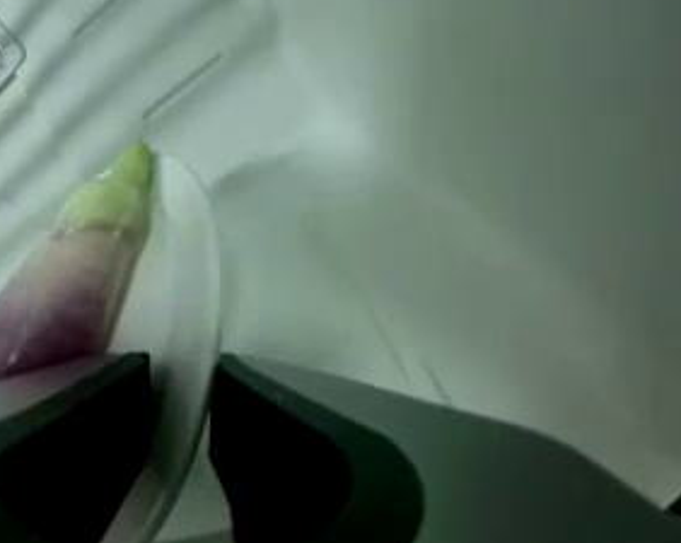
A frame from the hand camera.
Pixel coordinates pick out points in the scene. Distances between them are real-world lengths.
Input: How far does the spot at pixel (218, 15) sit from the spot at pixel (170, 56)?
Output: distance from the spot at pixel (170, 56) to the spot at pixel (218, 15) is roughly 0.034 m
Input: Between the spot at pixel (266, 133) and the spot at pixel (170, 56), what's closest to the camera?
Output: Looking at the spot at pixel (266, 133) and the spot at pixel (170, 56), what sits nearer the lens is the spot at pixel (170, 56).
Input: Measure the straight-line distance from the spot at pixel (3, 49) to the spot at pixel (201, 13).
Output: The straight-line distance between the spot at pixel (3, 49) and the spot at pixel (201, 13) is 0.116 m.
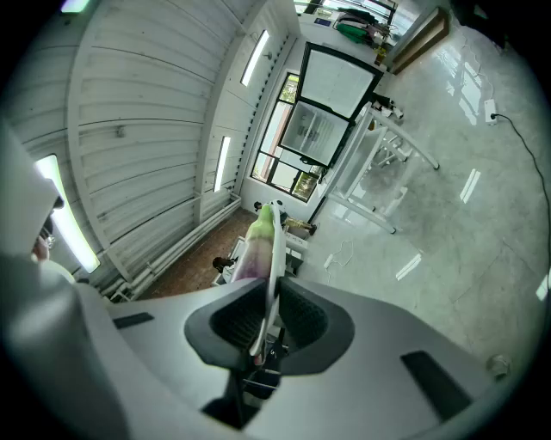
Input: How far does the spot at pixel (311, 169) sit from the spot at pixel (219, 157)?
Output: distance from the spot at pixel (219, 157) to the spot at pixel (311, 169) is roughly 2.376 m
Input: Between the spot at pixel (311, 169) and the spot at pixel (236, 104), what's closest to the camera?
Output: Looking at the spot at pixel (311, 169) and the spot at pixel (236, 104), what sits nearer the lens is the spot at pixel (236, 104).
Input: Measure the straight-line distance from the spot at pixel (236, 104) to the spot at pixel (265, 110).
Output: The straight-line distance between the spot at pixel (236, 104) and the spot at pixel (265, 110) is 1.237 m.
